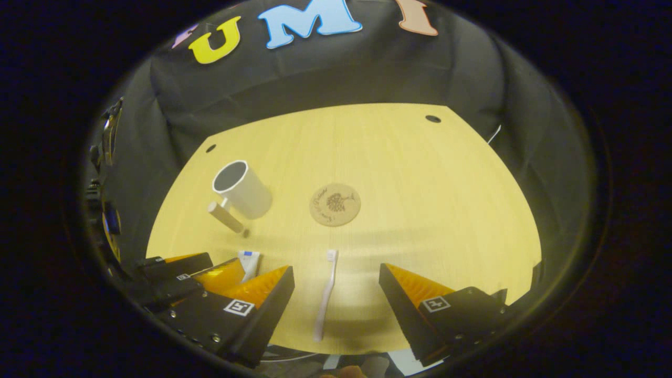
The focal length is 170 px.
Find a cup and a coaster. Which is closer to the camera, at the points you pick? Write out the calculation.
Cup: pixel (239, 187), depth ≈ 24.0 cm
Coaster: pixel (334, 206), depth ≈ 30.7 cm
Comparison: 24.0 < 30.7
Answer: cup
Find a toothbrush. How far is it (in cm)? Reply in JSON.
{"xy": [332, 253], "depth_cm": 24.9}
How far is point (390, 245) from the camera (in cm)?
24.8
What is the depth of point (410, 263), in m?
0.222
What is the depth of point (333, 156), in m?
0.409
